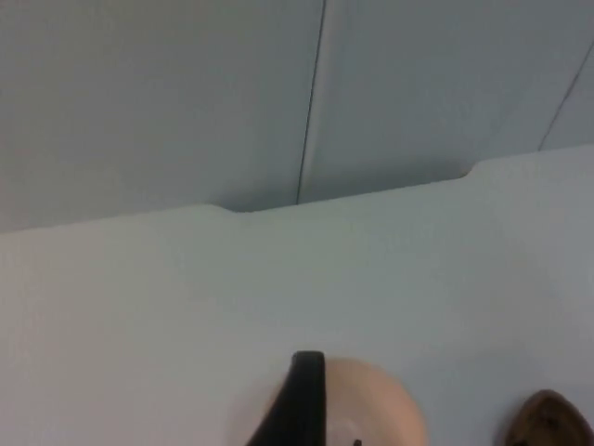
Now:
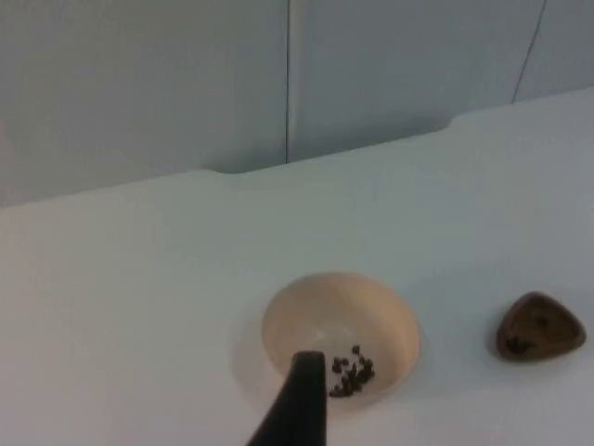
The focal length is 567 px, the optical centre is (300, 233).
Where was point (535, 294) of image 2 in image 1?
[549, 393]
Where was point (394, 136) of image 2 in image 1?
[413, 178]
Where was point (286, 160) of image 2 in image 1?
[297, 198]
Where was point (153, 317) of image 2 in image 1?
[143, 381]
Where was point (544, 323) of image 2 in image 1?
[555, 426]
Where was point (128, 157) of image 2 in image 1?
[131, 189]
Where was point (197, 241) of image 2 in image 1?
[196, 290]
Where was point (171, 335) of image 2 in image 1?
[160, 406]
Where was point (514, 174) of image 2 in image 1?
[536, 238]
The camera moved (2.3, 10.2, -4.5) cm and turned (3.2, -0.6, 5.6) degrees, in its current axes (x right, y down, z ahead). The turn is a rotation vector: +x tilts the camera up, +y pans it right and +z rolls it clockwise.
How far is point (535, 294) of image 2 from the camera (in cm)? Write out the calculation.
In image 1: (549, 393)
Lens distortion: small
Without the rotation = (549, 393) rotated by (-3.2, 0.6, -5.6) degrees = (577, 402)
Parallax in y = 402 - 294 = 108 px
Pixels from centre = 402 - 233 = 169 px
Depth = (focal length * move down - pixels from centre * move ahead) / parallax = (567 * 10.2 - 169 * (-4.5)) / 108 = (5783.4 - (-760.5)) / 108 = 6543.9 / 108 = 60.6 cm
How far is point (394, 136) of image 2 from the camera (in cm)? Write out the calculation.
In image 1: (413, 178)
Lens distortion: small
Without the rotation = (413, 178) rotated by (-3.2, 0.6, -5.6) degrees = (414, 199)
Parallax in y = 199 - 136 = 63 px
Pixels from centre = 199 - 233 = -34 px
Depth = (focal length * move down - pixels from centre * move ahead) / parallax = (567 * 10.2 - (-34) * (-4.5)) / 63 = (5783.4 - 153) / 63 = 5630.4 / 63 = 89.4 cm
